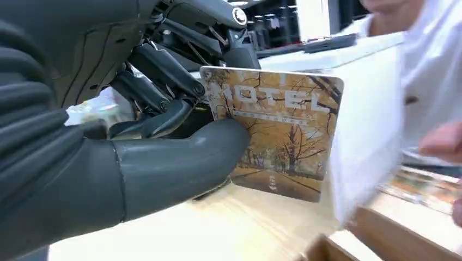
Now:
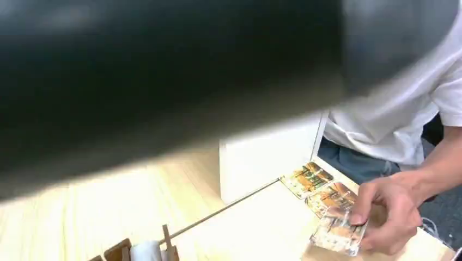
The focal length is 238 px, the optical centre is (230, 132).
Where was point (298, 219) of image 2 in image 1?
[427, 222]
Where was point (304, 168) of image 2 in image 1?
[396, 178]
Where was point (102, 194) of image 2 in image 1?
[219, 251]
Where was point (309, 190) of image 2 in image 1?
[416, 194]
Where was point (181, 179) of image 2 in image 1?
[286, 219]
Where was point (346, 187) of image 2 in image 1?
[452, 183]
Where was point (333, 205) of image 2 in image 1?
[452, 200]
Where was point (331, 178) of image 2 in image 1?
[429, 179]
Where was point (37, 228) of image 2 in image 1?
out of view
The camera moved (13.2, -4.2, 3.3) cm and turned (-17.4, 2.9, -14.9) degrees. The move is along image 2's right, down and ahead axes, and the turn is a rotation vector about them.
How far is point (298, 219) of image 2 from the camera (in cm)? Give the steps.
Same point in image 1: (427, 222)
Lens distortion: small
Without the rotation = (427, 222) rotated by (17.4, -2.9, 14.9) degrees = (375, 184)
Shift in x = 375 − 298 = 77 px
Pixels from centre = 375 − 230 = 145 px
Depth = (focal length × move right − pixels from centre × move ahead) ÷ shift = (238 × 13.2 − 145 × 3.3) ÷ 77 = (3141.6 − 478.5) ÷ 77 = 2663.1 ÷ 77 = 34.6 cm
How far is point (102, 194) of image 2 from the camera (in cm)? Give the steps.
Same point in image 1: (219, 251)
Lens distortion: small
Without the rotation = (219, 251) rotated by (17.4, -2.9, 14.9) degrees = (190, 164)
Shift in x = 190 − 102 = 88 px
Pixels from centre = 190 − 230 = -40 px
Depth = (focal length × move right − pixels from centre × move ahead) ÷ shift = (238 × 13.2 − (-40) × 3.3) ÷ 88 = (3141.6 − (-132)) ÷ 88 = 3273.6 ÷ 88 = 37.2 cm
